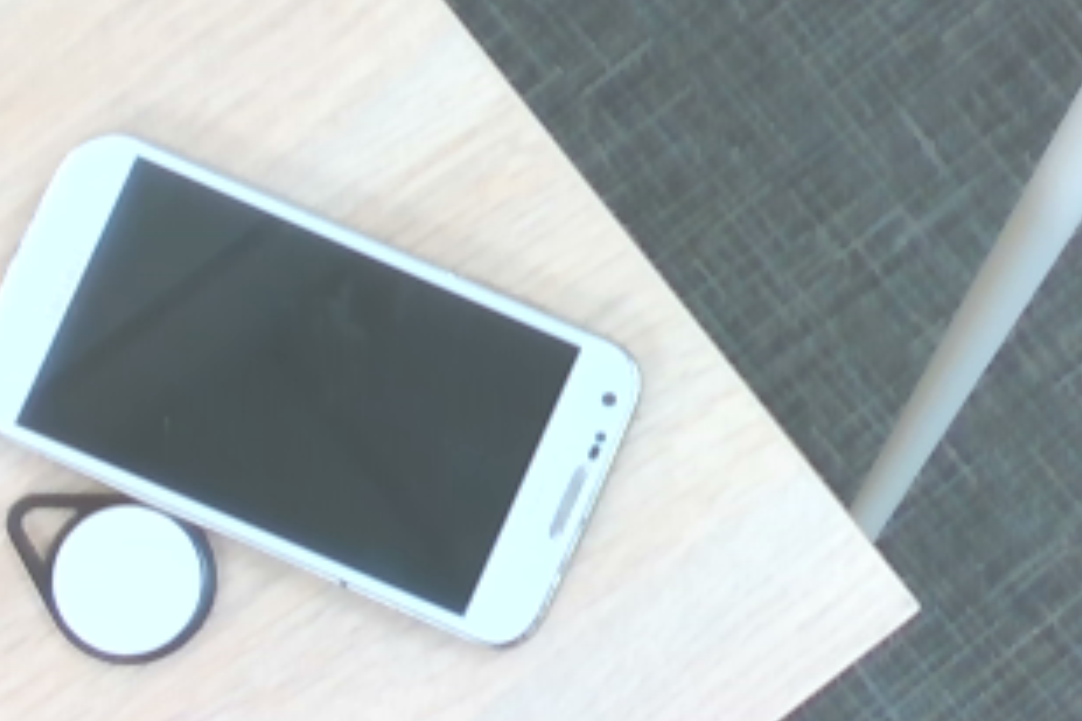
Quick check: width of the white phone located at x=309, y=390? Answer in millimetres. Probably around 65 mm.
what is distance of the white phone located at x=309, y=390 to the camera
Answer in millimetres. It's about 421 mm away.
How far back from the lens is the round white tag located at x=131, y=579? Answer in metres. That's 0.422 m.
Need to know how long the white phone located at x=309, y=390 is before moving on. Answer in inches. Roughly 4.9 in at its longest.
